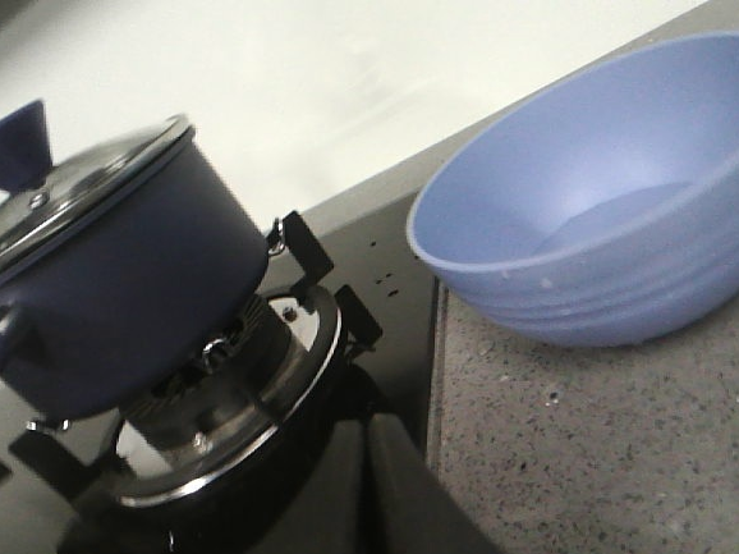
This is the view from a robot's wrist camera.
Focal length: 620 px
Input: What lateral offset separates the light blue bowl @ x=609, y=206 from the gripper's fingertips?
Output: 0.119m right.
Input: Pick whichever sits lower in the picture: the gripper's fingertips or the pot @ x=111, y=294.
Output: The gripper's fingertips.
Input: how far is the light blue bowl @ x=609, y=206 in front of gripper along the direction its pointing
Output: About 0.204m.
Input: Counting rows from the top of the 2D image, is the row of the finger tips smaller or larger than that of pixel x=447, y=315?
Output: Larger.
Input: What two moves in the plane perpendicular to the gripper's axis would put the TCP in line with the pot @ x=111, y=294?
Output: 0.116m left / 0.030m down.
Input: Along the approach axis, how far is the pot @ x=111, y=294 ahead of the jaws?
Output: About 0.171m.
